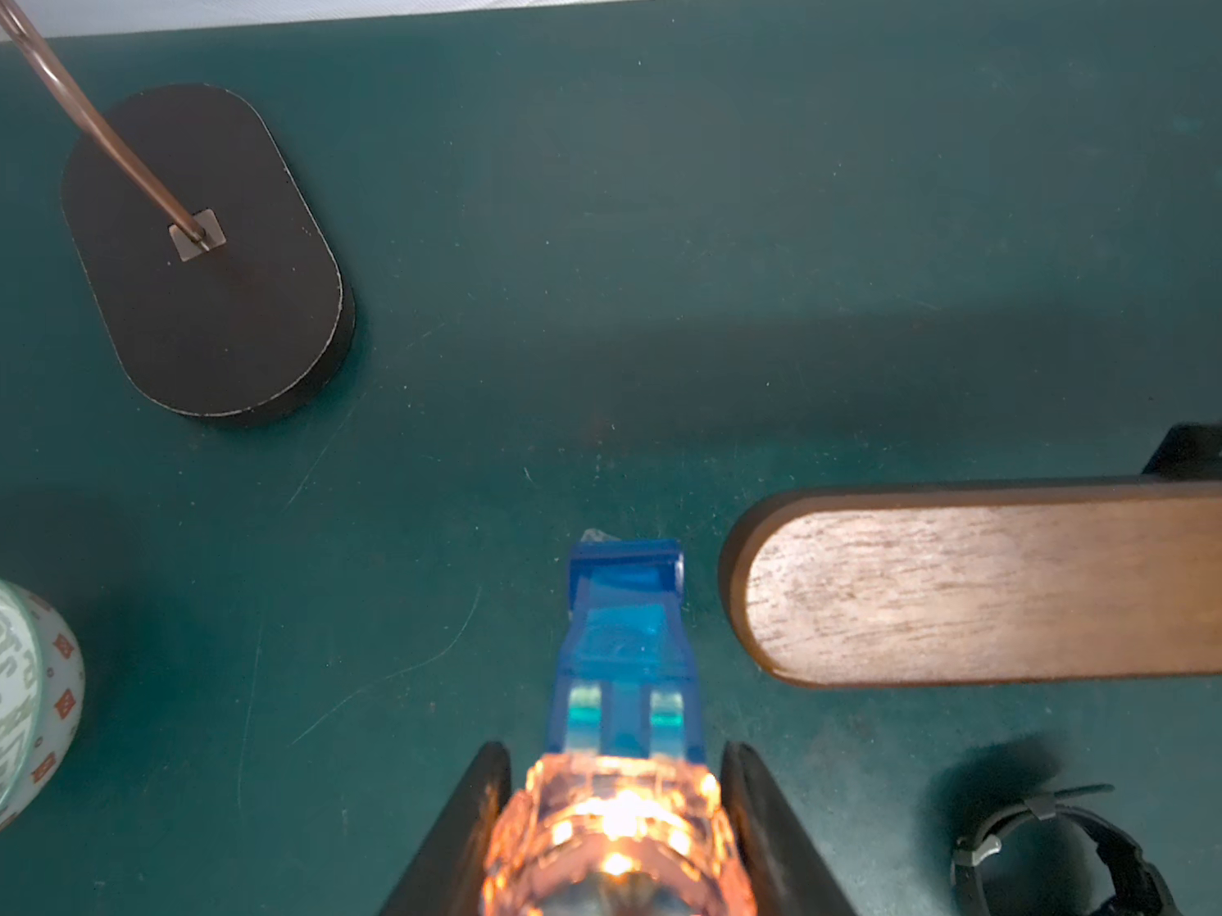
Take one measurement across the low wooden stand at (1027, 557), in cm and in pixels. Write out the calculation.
Physical size ~ 4.4 cm
Edges: (1025, 483), (1032, 680)
Size in pixels = sqrt((1032 - 1025)**2 + (680 - 483)**2) = 197 px
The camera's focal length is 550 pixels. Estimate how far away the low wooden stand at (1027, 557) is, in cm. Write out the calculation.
Distance from the camera = focal length * physical size / size in pixels = 550 * 4.4 / 197 = 12.3 cm
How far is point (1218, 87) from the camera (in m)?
0.359
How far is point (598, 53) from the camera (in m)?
0.365
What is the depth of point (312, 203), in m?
0.335
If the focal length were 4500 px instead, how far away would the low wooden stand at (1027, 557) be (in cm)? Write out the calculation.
Distance from the camera = focal length * physical size / size in pixels = 4500 * 4.4 / 197 = 100.5 cm
